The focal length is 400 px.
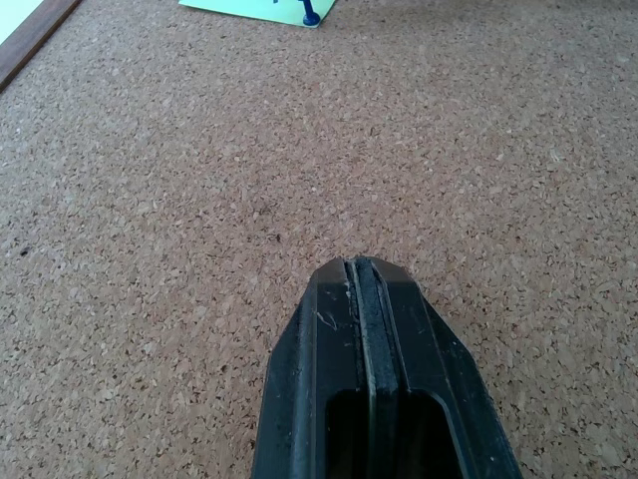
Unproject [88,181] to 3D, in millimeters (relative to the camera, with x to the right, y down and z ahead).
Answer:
(-80, -21, 136)

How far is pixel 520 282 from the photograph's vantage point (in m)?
0.105

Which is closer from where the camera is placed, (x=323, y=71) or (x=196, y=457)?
(x=196, y=457)

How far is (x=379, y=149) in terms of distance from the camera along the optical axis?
0.132m

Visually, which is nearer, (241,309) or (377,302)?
(377,302)

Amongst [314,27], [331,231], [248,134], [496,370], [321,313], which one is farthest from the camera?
[314,27]

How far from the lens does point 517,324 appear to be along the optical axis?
3.91 inches

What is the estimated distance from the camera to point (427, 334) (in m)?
0.067

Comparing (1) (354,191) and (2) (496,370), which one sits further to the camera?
(1) (354,191)

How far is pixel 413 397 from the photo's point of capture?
0.058 metres

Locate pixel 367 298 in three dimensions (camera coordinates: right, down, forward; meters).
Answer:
(0.010, 0.011, 0.077)

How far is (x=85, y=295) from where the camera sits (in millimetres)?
114

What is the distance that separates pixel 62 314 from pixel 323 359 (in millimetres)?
88

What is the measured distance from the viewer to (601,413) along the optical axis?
0.088 m

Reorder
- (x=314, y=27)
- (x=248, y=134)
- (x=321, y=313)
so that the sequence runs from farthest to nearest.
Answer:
(x=314, y=27) > (x=248, y=134) > (x=321, y=313)

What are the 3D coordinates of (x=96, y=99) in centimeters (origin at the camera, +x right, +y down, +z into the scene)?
(-8.9, -5.8, 15.7)

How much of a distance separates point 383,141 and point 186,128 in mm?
71

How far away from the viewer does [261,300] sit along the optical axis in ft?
0.355

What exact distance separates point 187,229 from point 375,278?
0.213 ft

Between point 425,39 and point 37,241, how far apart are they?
160mm

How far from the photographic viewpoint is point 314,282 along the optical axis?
88mm

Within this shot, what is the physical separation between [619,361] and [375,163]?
0.084m

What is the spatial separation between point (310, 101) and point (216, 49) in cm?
5.4
